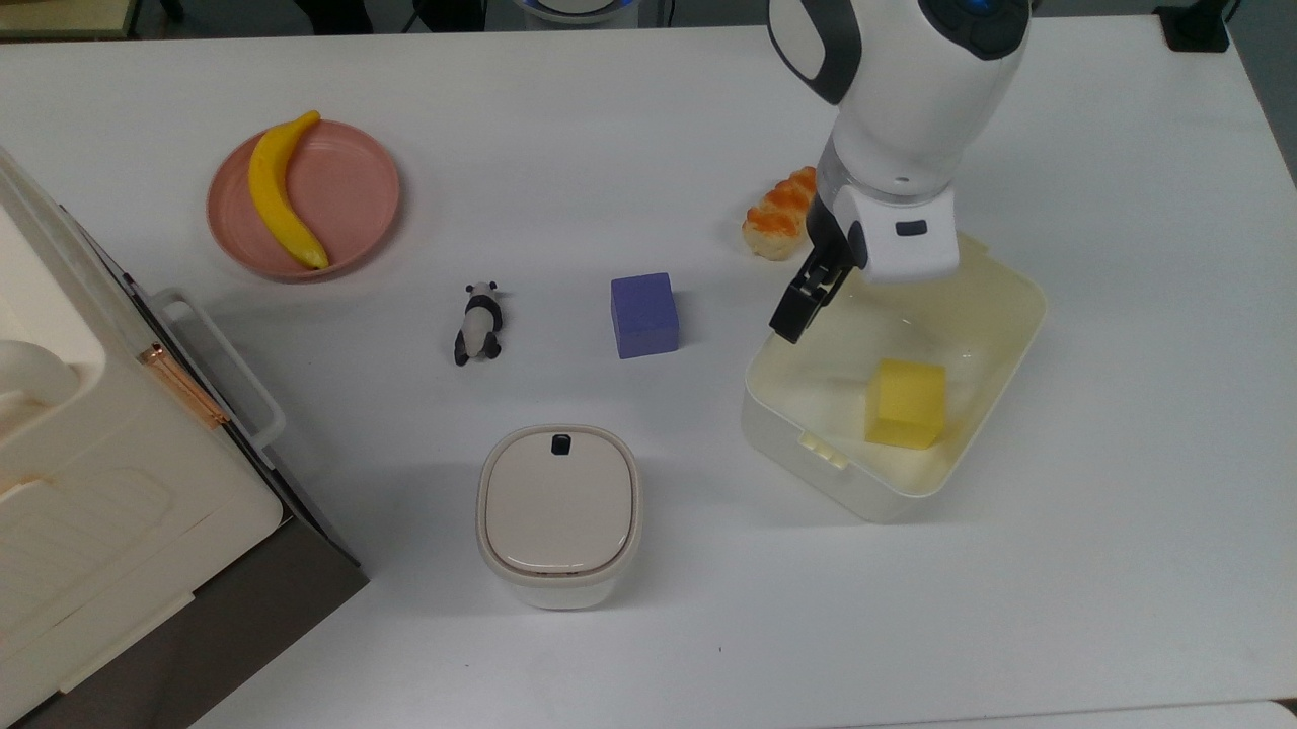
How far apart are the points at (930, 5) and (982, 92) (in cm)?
5.9
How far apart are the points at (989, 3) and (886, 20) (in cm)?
5.5
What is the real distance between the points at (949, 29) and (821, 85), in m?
0.103
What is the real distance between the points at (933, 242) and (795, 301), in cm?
12.9
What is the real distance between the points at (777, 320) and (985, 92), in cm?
26.6
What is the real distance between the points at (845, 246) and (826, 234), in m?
0.017
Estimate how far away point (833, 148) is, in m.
0.610
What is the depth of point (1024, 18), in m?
0.505
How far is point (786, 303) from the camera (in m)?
0.711
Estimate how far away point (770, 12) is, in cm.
60.0
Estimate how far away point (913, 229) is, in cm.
60.5
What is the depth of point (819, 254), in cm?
69.6
